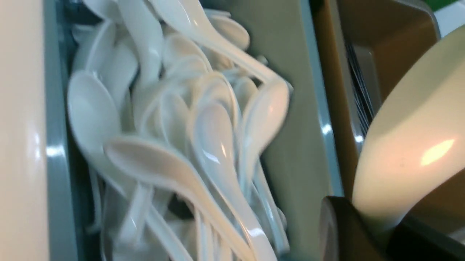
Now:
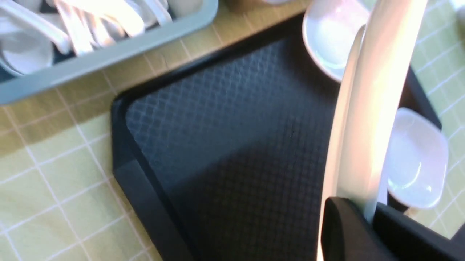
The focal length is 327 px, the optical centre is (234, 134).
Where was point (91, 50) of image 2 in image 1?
out of view
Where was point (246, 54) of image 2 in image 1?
out of view
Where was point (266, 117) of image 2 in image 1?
out of view
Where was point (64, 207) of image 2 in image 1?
out of view
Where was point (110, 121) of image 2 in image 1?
out of view
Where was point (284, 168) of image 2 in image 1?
out of view
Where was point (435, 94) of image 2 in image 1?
out of view
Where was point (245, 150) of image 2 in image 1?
out of view
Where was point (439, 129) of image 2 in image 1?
out of view
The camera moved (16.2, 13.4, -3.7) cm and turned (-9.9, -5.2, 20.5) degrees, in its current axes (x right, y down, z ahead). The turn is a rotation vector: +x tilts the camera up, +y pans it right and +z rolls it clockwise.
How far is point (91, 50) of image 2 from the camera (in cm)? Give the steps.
Match in image 1: out of view, so can't triangulate
Estimated depth ≈ 27.6 cm
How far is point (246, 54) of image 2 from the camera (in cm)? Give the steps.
Match in image 1: out of view, so can't triangulate
Estimated depth ≈ 40.9 cm
